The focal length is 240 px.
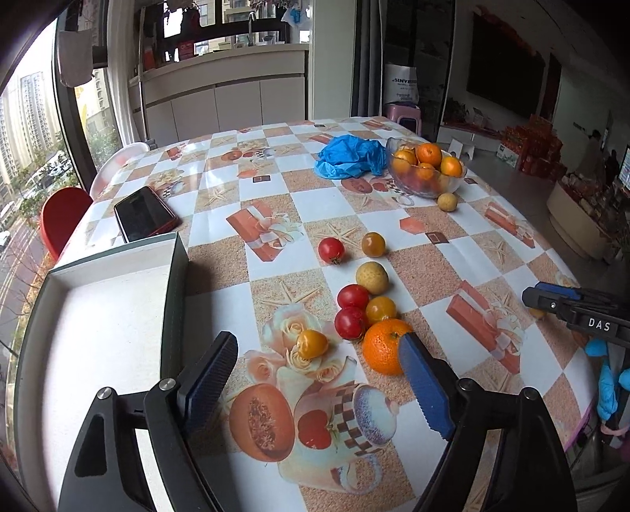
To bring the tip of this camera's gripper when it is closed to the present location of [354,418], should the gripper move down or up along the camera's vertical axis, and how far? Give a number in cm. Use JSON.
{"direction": "down", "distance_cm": 6.0}

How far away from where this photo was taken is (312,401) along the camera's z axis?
0.461 feet

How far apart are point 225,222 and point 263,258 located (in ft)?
0.26

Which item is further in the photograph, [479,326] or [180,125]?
[180,125]

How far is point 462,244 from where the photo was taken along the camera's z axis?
0.24 metres

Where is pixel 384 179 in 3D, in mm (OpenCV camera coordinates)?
(102, -137, 341)

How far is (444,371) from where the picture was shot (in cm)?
7.3

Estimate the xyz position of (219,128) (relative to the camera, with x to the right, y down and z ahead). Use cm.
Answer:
(-63.7, -91.3, 129.3)

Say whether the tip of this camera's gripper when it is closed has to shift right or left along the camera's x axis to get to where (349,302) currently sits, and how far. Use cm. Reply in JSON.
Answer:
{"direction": "right", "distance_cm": 2.3}

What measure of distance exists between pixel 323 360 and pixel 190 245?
18.2 cm

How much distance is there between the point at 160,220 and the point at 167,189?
0.11 meters

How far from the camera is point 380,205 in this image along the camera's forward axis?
11.31 inches

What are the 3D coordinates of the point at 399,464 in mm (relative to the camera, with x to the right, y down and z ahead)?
(51, 121, 108)

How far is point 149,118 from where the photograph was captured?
3.389 feet

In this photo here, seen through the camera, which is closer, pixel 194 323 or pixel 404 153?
pixel 194 323

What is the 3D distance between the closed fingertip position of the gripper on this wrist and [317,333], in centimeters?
2.7

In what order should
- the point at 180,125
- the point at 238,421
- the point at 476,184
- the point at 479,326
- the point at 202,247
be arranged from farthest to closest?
the point at 180,125, the point at 476,184, the point at 202,247, the point at 479,326, the point at 238,421

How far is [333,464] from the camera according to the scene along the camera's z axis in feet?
0.36

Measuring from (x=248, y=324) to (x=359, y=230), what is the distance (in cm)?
14.8

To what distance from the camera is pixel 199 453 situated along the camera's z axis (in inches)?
4.26

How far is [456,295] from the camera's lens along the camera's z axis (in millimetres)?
197

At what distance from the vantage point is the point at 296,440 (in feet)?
0.40

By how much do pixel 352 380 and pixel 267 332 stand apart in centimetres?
7.1

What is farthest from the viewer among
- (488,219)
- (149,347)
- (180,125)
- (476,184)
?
(180,125)

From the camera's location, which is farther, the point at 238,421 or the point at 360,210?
the point at 360,210

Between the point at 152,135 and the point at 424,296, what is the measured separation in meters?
1.73

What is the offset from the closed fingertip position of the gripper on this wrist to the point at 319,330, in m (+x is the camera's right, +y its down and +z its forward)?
(0.001, 0.010, 0.045)
